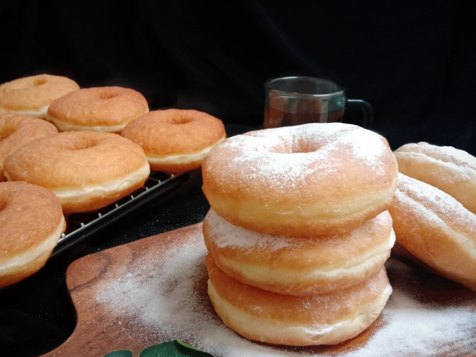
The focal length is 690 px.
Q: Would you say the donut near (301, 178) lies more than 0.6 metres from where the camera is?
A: No.
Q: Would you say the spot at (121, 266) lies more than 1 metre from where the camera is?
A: No.
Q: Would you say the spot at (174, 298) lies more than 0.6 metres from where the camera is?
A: No.
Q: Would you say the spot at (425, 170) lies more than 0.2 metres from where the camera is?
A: Yes.
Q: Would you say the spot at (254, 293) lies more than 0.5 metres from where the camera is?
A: No.
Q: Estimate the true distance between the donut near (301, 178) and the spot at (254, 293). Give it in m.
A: Approximately 0.070 metres.
